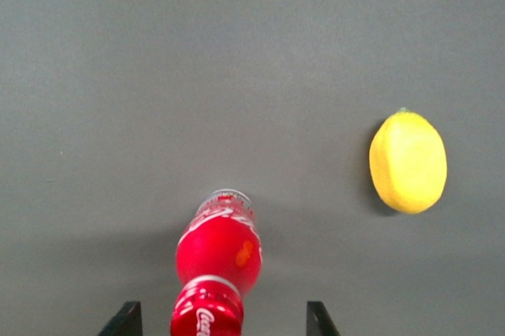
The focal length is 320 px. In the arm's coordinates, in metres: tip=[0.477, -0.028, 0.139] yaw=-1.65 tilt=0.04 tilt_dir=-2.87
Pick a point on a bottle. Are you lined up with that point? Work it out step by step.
Bottle: at (218, 258)
Spot straight below the gripper: (220, 310)
Gap right in the image ≈ 0.000 m
Gap up in the image ≈ 0.027 m
Image right, in the arm's axes = (cos(yaw), sin(yaw)) = (cos(-1.65), sin(-1.65)) = (-0.079, -0.997)
Image up, in the arm's axes = (-sin(yaw), cos(yaw)) = (0.997, -0.079)
Move = gap right × image right + gap up × image up = 0.000 × (-0.079, -0.997) + 0.027 × (0.997, -0.079) = (0.027, -0.002) m
Goal = tip + move = (0.477, -0.028) + (0.027, -0.002) = (0.504, -0.030) m
Length of the move = √(0.027² + (-0.002)²) = 0.027 m
Lined up (within 0.02 m)? 0.027 ≥ 0.02, so no
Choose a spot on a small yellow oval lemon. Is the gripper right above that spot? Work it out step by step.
Small yellow oval lemon: at (407, 152)
Spot straight below the gripper: (220, 310)
Gap right in the image ≈ 0.143 m
Gap up in the image ≈ 0.070 m
Image right, in the arm's axes = (cos(yaw), sin(yaw)) = (cos(-1.65), sin(-1.65)) = (-0.079, -0.997)
Image up, in the arm's axes = (-sin(yaw), cos(yaw)) = (0.997, -0.079)
Move = gap right × image right + gap up × image up = 0.143 × (-0.079, -0.997) + 0.070 × (0.997, -0.079) = (0.058, -0.148) m
Goal = tip + move = (0.477, -0.028) + (0.058, -0.148) = (0.535, -0.176) m
Length of the move = √(0.058² + (-0.148)²) = 0.159 m
Lined up (within 0.02 m)? 0.159 ≥ 0.02, so no
